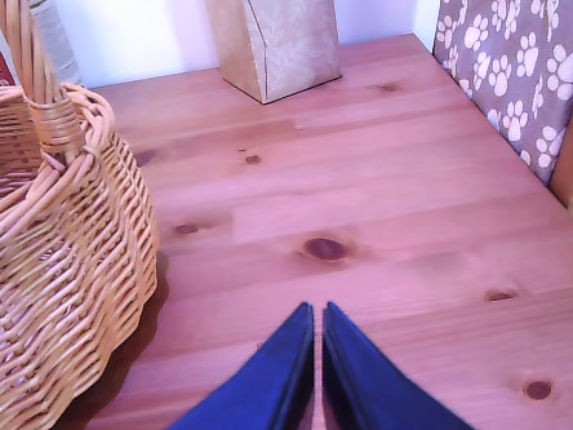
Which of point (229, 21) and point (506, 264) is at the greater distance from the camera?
point (229, 21)
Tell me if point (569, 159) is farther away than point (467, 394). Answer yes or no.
yes
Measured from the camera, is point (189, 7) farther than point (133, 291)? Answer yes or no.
yes
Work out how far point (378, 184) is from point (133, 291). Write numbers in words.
twenty centimetres
